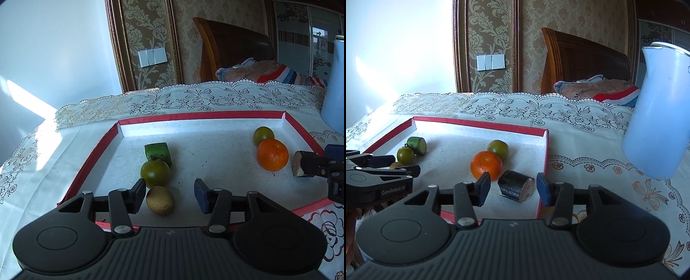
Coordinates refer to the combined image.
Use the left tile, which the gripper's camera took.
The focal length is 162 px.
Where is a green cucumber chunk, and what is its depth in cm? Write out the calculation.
Position in the image: (158, 152)
Edges: (146, 156), (169, 154)
Size in the image = √((169 − 146)² + (156 − 154)²) = 23 px
True size ≈ 2.9 cm
Distance = focal length × true size ÷ size in the image = 162 × 2.9 ÷ 23 = 20.4 cm
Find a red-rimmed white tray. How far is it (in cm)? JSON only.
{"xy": [206, 115], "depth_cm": 26.1}
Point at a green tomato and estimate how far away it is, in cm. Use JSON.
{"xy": [155, 173], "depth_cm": 17.0}
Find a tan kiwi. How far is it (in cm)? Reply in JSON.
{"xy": [160, 200], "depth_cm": 14.5}
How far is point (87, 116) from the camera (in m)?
0.423
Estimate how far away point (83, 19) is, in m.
0.495
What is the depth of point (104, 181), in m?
0.204
